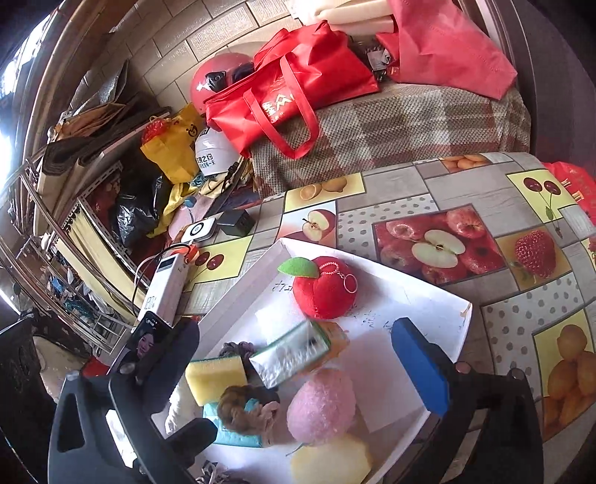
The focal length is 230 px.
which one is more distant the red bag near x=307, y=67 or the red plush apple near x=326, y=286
The red bag is deeper.
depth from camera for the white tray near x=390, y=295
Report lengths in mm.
The camera is 221 mm from the white tray near x=390, y=295.
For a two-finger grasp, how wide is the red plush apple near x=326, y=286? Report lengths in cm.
I'd estimate 6.5 cm.
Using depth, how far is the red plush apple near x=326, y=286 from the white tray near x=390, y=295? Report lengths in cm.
~6.9 cm
